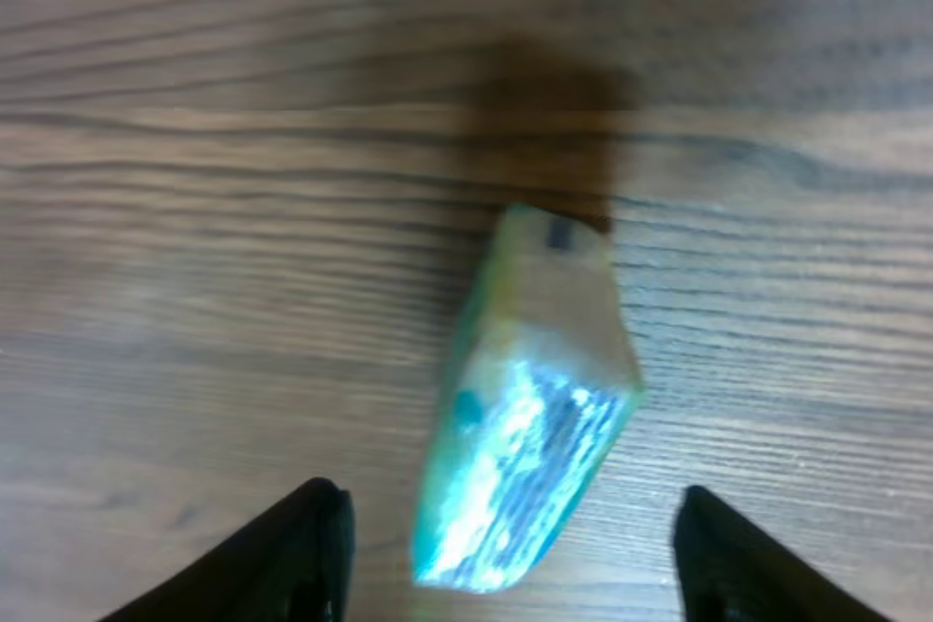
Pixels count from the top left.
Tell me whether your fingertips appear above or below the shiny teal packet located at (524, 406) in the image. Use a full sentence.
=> The fingertips appear below the shiny teal packet located at (524, 406) in the image.
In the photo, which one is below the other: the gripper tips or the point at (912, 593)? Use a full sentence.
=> In the photo, the point at (912, 593) is below the gripper tips.
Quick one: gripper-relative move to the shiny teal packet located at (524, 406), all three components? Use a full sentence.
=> To touch the shiny teal packet located at (524, 406), the robot must shift its gripper 0.4 cm to the right, 1.8 cm up and 0.6 cm forward.
